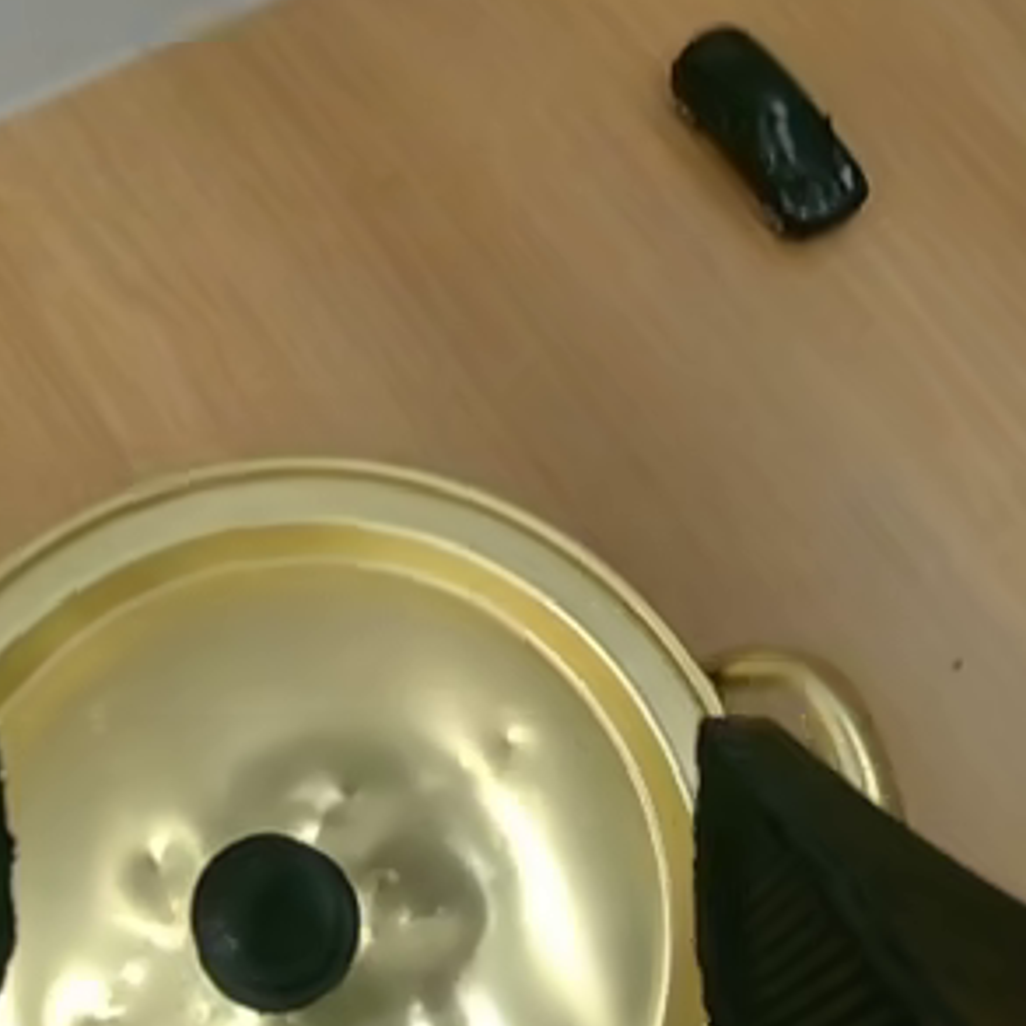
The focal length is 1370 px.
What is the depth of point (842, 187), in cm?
37.0
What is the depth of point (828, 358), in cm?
36.4
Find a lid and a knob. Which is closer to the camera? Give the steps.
Lid: pixel (439, 751), depth ≈ 24.3 cm
Knob: pixel (278, 922), depth ≈ 20.6 cm
Depths: 20.6 < 24.3
Answer: knob
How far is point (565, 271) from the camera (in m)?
0.371
